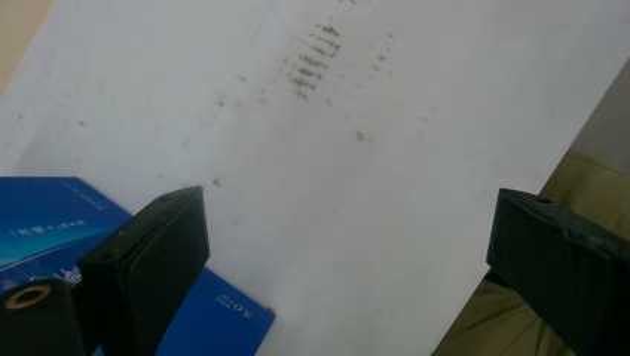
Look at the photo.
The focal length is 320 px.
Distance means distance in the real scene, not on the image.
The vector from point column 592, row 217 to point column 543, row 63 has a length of 22.8 cm.
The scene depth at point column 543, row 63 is 28.4 cm.
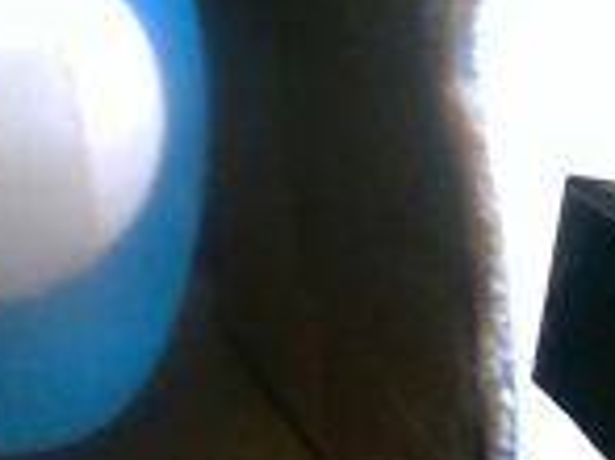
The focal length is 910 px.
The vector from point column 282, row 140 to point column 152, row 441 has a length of 7.6 cm.
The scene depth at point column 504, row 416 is 12.5 cm.
